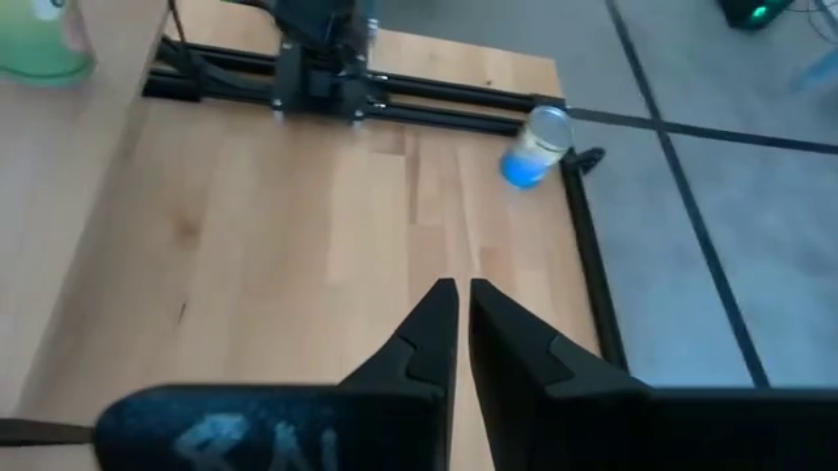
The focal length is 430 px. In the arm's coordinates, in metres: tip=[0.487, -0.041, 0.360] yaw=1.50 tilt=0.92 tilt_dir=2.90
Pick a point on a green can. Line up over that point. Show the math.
Green can: at (47, 58)
Where the gripper would land: (348, 438)
Gap right in the picture: about -0.261 m
Gap up in the picture: about 0.232 m
Picture right, in the arm's axes = (cos(yaw), sin(yaw)) = (cos(1.50), sin(1.50)) = (0.071, 0.997)
Picture up, in the arm's axes = (-sin(yaw), cos(yaw)) = (-0.997, 0.071)
Move = gap right * picture right + gap up * picture up = -0.261 * (0.071, 0.997) + 0.232 * (-0.997, 0.071) = (-0.250, -0.244) m
Target = tip + move = (0.487, -0.041) + (-0.250, -0.244) = (0.237, -0.285) m
Length of the move = sqrt((-0.250)^2 + (-0.244)^2) = 0.349 m
Lined up before the move (within 0.02 m)? 0.349 >= 0.02, so no
